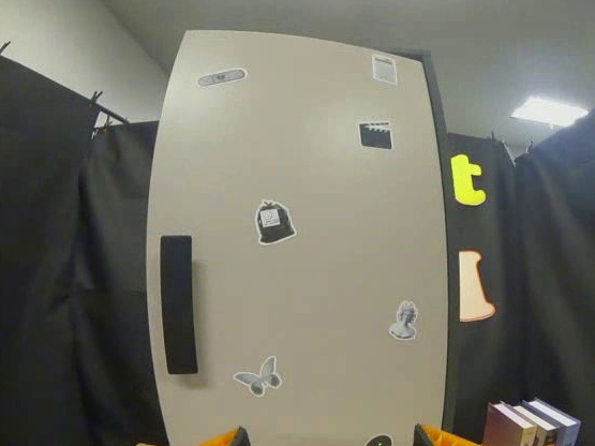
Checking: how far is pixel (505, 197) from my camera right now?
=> 138.0 cm from the camera.
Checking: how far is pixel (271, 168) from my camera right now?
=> 33.7 cm from the camera.
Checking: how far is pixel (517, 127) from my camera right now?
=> 323.0 cm from the camera.
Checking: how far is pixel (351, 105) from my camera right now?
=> 37.7 cm from the camera.
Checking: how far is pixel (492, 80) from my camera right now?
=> 252.1 cm from the camera.
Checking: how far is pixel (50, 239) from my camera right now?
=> 97.0 cm from the camera.
